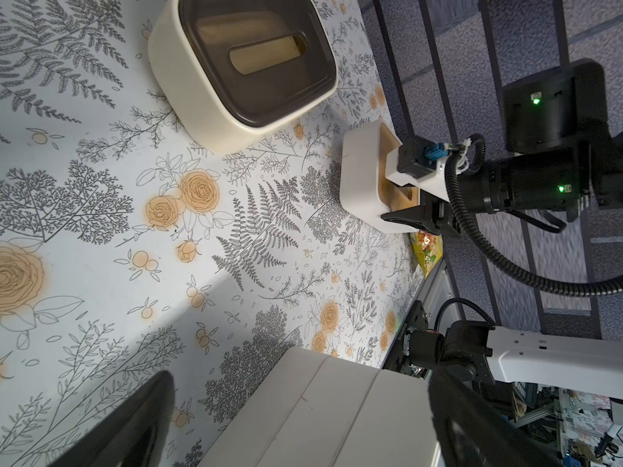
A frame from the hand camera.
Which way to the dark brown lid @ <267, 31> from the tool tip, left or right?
Left.

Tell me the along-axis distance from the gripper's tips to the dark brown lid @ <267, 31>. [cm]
Around 24.6 centimetres.

